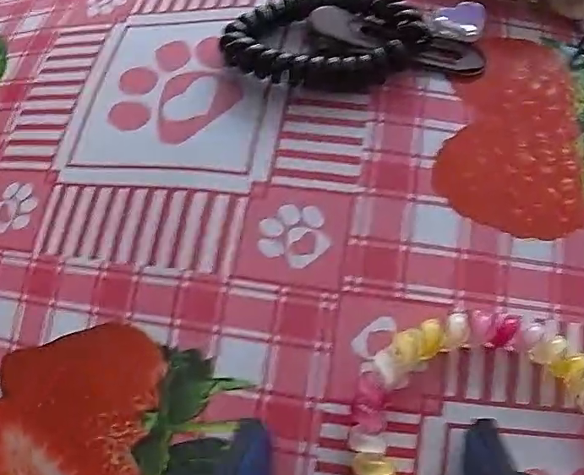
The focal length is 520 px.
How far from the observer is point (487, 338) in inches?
4.79

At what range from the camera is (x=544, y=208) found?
13.5 cm

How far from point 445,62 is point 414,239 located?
0.201 ft

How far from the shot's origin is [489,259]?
132 millimetres

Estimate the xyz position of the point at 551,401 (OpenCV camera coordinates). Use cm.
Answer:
(6.5, 4.1, 11.6)

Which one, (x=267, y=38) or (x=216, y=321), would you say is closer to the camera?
(x=216, y=321)

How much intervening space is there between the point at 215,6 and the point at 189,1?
0.012 meters

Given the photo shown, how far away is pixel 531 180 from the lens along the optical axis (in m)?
0.138

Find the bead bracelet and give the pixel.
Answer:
(569, 368)

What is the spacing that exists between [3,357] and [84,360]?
0.102 feet

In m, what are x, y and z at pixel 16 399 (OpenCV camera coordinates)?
(-0.084, 0.045, 0.136)

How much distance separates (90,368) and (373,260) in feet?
0.275

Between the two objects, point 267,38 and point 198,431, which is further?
point 267,38

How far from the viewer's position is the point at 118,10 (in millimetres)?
187

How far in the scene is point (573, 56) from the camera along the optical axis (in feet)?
0.505

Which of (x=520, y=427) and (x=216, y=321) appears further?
(x=216, y=321)

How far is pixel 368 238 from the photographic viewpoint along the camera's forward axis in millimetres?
138

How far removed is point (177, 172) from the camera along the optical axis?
15.3cm
